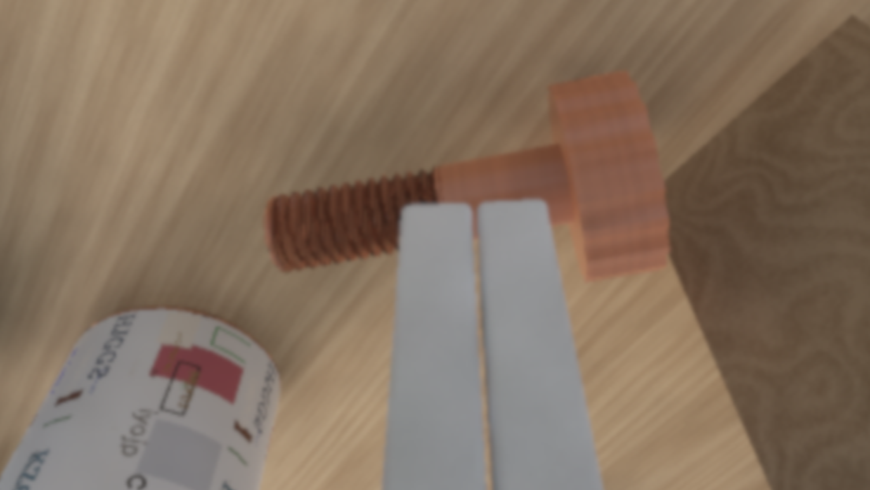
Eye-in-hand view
Operator: How far is the bolt at (599, 178) laterally from where the fingertips are?
1. right by 2.1 centimeters
2. left by 2.1 centimeters
Robot: 1
Operator: How far apart are the jaw tips and the surface at (637, 119)?
1. 7.0 centimeters
2. 3.5 centimeters
3. 0.9 centimeters
4. 1.8 centimeters
Robot: 2
Operator: distance from camera to the bolt at (599, 178)?
1. 1.3 centimeters
2. 2.7 centimeters
3. 5.5 centimeters
4. 11.3 centimeters
Robot: 4
